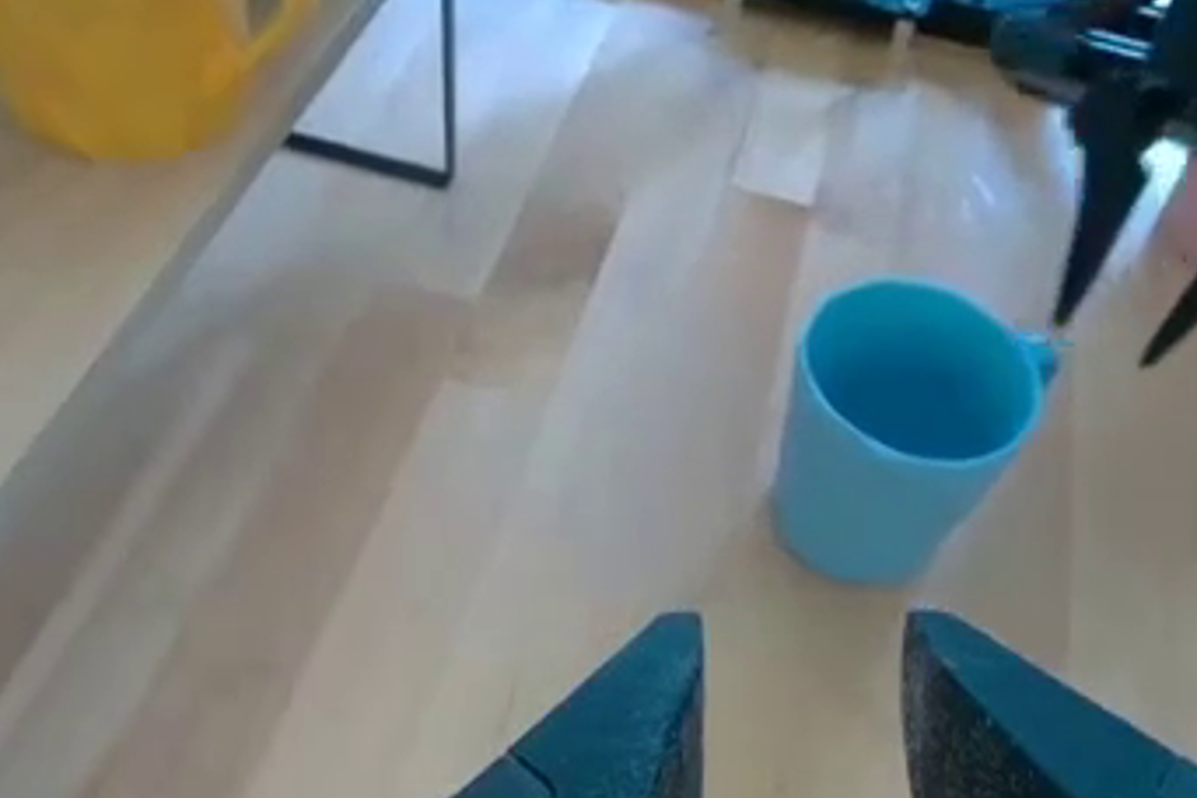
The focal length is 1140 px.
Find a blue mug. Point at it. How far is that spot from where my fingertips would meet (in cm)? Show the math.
Where the fingertips would meet: pixel (797, 655), depth ≈ 11.0 cm
Blue mug: pixel (918, 390), depth ≈ 44.9 cm
Ahead = object depth − fingertip depth = 44.9 − 11.0 = 33.9 cm
Right of the fingertips ≈ 8.0 cm
Down from the fingertips ≈ -4.5 cm
Distance = √(ahead² + right² + down²) = √(33.9² + 8.0² + (-4.5)²) = 35.1 cm
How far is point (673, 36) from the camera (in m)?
0.681
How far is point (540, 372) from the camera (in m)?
0.510
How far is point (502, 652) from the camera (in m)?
0.426
